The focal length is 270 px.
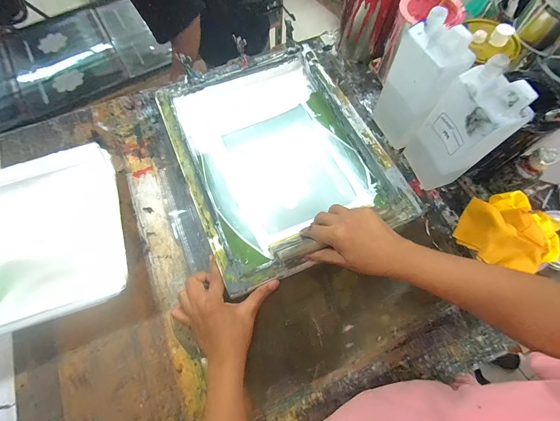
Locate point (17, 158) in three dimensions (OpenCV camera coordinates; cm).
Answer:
(-53.6, -10.6, 55.8)

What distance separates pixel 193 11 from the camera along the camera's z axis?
687 millimetres

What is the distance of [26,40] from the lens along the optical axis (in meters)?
1.222

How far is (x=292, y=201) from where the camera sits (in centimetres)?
52.0

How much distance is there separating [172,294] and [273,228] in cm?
20.3

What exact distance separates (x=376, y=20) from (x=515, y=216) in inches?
17.74

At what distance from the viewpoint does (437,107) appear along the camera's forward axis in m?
0.421

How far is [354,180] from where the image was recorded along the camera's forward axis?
53.1 cm

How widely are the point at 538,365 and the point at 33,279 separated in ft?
2.188

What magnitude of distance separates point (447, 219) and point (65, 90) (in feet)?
4.529

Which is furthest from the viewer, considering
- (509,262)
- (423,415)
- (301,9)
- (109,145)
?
(301,9)

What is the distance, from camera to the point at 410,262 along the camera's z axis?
35.5 centimetres

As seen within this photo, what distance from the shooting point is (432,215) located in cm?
50.3

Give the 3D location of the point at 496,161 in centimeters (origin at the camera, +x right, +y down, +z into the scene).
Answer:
(36.2, -8.3, 45.6)

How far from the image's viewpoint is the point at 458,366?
41.4cm

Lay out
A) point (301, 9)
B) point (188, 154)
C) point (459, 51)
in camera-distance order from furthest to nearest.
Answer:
1. point (301, 9)
2. point (188, 154)
3. point (459, 51)

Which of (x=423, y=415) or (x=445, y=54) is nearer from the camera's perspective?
(x=423, y=415)

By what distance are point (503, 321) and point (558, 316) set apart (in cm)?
4.8

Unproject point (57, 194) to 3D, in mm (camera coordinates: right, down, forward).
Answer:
(-401, -29, 492)

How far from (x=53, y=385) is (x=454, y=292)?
580 millimetres

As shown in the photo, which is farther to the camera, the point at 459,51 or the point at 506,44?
the point at 506,44

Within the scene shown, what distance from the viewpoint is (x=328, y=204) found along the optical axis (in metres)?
0.522
